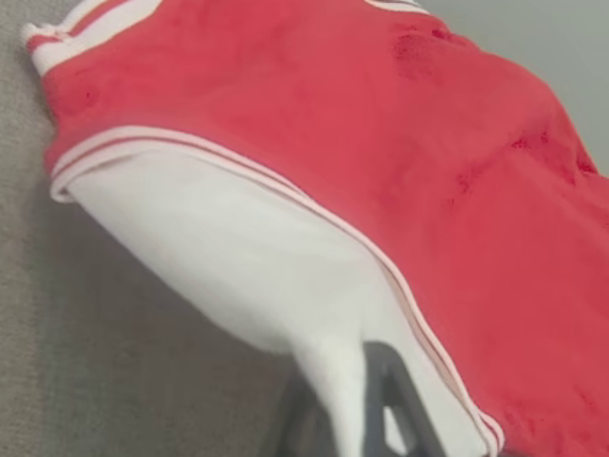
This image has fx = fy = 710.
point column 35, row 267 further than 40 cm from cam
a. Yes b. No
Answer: b.
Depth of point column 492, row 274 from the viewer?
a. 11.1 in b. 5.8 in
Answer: a.
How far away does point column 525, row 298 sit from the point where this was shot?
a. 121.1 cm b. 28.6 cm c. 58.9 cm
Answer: b.
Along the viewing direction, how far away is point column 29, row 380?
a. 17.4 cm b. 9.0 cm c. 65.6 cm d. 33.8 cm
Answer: a.
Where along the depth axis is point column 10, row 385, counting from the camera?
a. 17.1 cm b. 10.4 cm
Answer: a.
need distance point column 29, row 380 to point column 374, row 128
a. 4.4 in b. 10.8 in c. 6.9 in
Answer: c.
